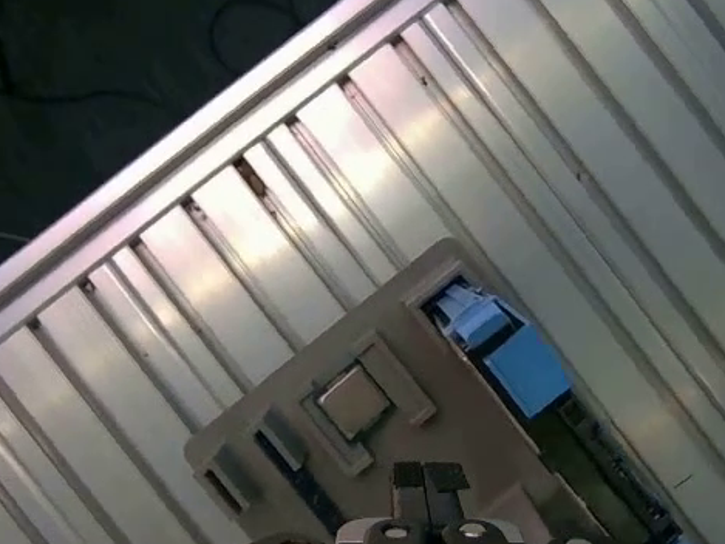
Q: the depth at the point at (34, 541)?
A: 38.3 cm
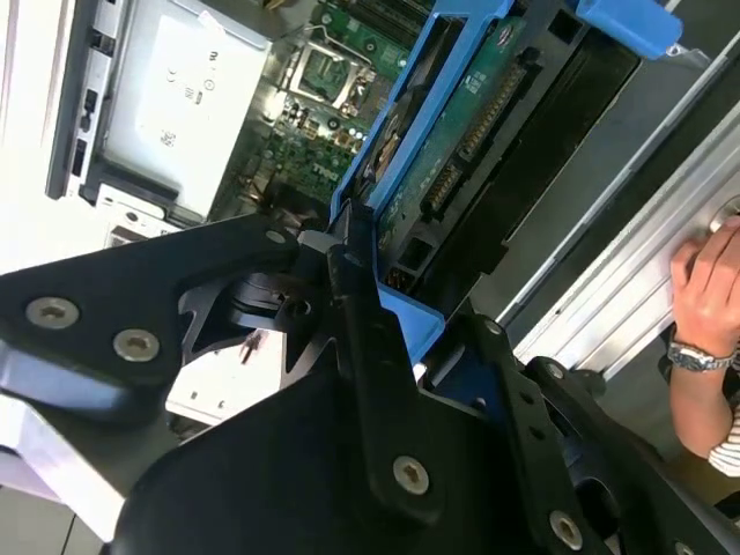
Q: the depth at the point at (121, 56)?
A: 27.0 cm
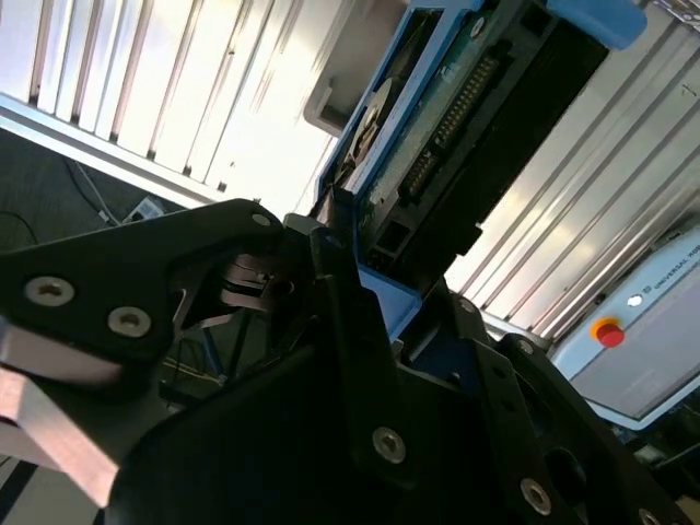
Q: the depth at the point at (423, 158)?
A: 11.9 cm
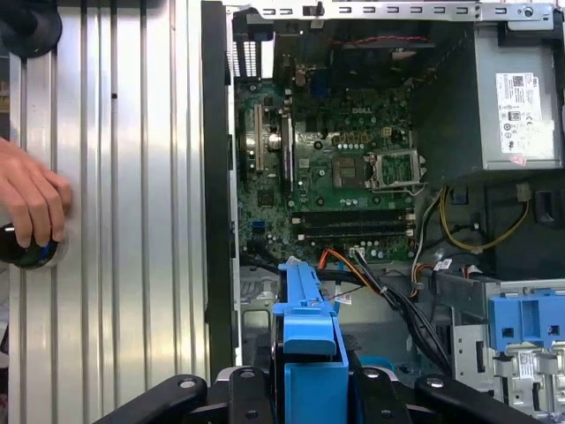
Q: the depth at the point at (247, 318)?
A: 46.3 cm
